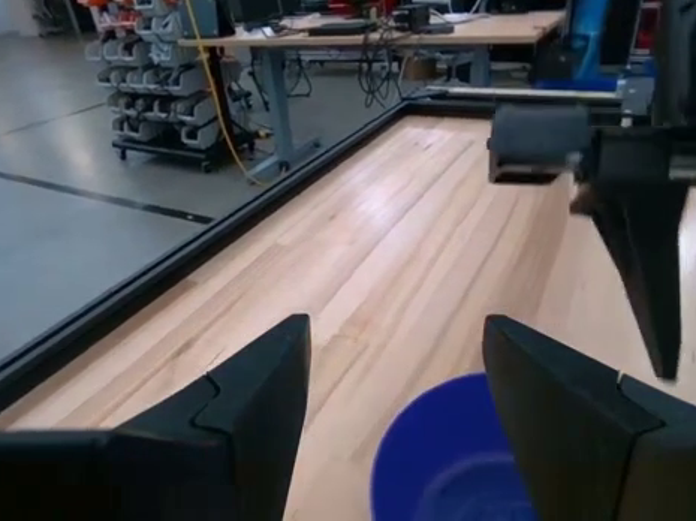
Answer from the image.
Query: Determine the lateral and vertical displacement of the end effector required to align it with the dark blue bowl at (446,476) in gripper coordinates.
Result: 3.3 centimeters to the right and 12.2 centimeters down
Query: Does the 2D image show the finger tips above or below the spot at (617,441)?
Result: above
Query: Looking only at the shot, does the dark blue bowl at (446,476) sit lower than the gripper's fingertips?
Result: yes
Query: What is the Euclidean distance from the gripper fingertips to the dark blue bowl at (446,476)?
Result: ~15.1 centimeters
